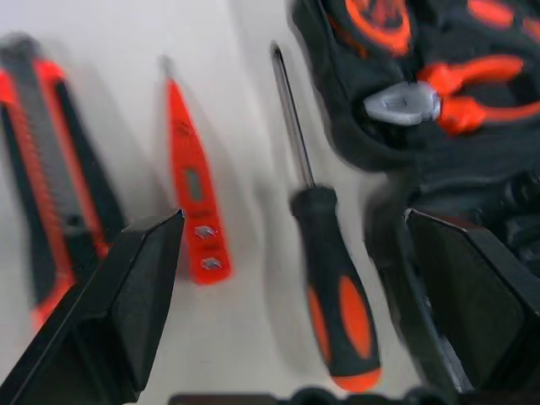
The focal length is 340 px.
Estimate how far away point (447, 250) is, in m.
0.083
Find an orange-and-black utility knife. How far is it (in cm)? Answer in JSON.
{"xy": [72, 208], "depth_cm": 12.8}
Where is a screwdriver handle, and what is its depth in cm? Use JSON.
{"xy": [342, 318], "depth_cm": 13.4}
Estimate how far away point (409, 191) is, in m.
0.161
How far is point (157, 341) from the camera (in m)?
0.078
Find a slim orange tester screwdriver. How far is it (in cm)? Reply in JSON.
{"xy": [207, 242], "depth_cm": 14.2}
